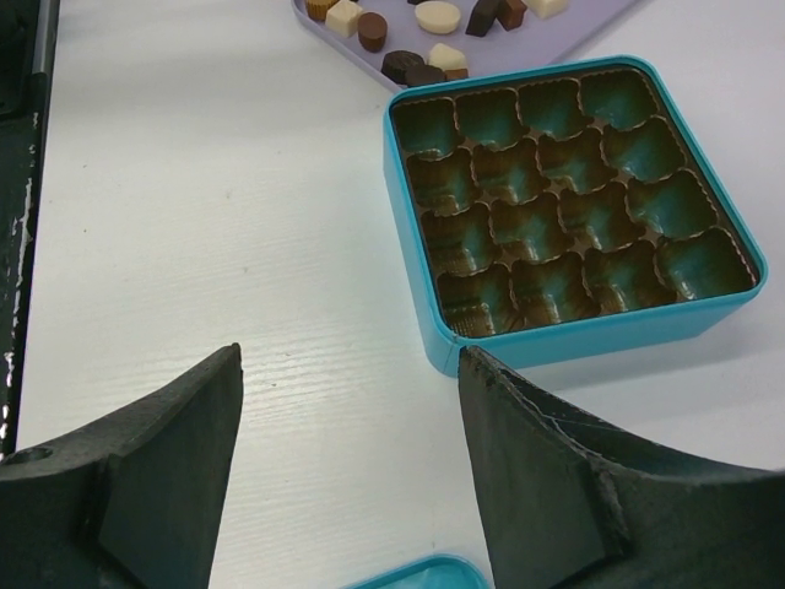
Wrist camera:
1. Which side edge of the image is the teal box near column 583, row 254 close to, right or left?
right
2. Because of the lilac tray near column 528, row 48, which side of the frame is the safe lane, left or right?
left
